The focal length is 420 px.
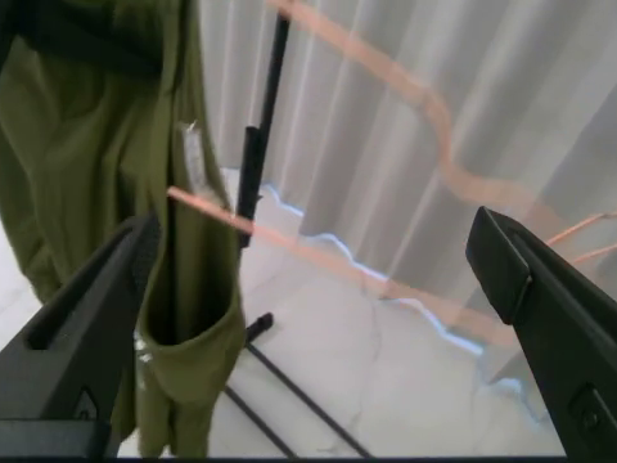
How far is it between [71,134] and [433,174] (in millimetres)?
1102

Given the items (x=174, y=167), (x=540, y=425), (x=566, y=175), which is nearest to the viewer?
(x=174, y=167)

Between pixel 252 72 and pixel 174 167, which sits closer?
pixel 174 167

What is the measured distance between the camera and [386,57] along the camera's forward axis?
1.222 metres

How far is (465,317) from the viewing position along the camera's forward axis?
53.72 inches

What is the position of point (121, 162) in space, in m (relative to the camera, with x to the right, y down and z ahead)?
(-0.156, -0.057, 0.335)

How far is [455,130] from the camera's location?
115.9 cm

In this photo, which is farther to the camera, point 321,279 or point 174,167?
point 321,279

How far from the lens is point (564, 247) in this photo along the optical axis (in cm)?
107.6

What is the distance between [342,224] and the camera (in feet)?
5.293

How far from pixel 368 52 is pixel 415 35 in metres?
0.157

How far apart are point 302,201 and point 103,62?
1425 millimetres

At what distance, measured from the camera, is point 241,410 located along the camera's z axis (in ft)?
3.602

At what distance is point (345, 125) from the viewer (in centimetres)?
139.1

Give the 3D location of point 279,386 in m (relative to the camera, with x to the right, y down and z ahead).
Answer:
(-0.084, 0.438, 1.170)

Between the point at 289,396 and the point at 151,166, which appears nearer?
the point at 151,166

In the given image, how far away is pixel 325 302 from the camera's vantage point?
4.709 feet

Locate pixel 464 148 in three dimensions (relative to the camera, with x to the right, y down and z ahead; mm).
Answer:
(420, -225, 1148)

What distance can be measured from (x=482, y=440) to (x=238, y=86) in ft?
4.816

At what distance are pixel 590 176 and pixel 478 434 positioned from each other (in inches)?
29.57

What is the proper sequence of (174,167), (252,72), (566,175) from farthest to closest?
(252,72), (566,175), (174,167)

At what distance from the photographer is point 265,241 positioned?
159.4 centimetres

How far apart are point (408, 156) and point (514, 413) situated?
0.839m
